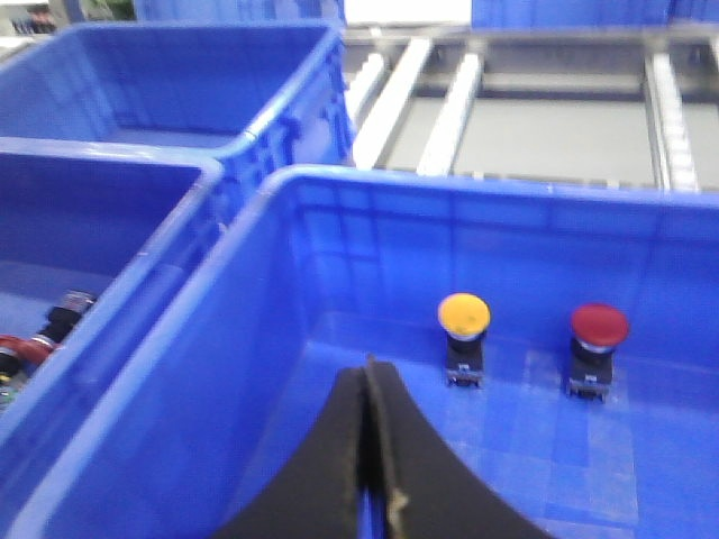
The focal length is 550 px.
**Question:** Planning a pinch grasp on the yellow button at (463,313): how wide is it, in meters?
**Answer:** 0.036 m

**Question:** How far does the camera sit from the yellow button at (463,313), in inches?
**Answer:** Roughly 15.6 in from the viewpoint.

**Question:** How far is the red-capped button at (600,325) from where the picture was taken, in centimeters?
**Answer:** I'd estimate 37.4 cm.

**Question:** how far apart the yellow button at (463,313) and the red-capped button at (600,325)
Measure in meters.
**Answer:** Estimated: 0.091 m.

